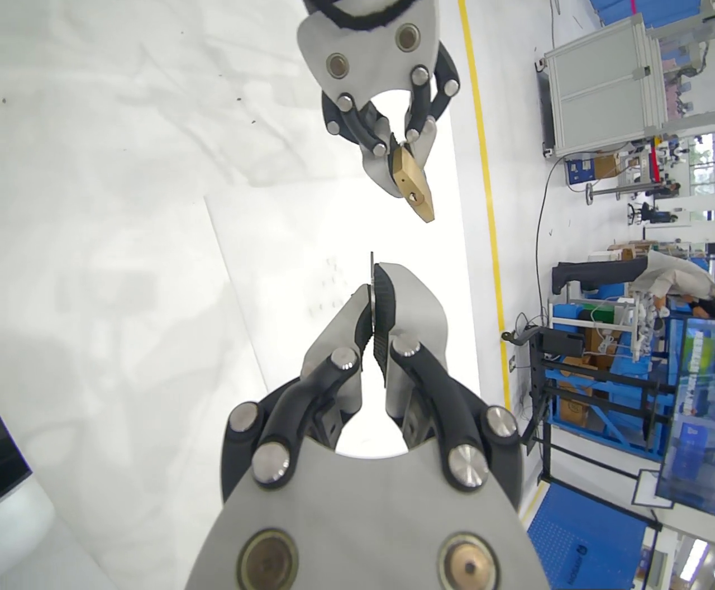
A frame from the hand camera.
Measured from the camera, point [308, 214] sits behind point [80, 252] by 0.11 metres.
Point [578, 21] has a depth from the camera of 3.60 metres.
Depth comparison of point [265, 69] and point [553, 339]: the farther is point [553, 339].
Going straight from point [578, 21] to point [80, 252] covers 6.26 metres.
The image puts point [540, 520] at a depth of 2.42 metres.
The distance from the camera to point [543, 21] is 2.65 metres.
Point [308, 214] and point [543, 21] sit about 4.15 metres from each other.
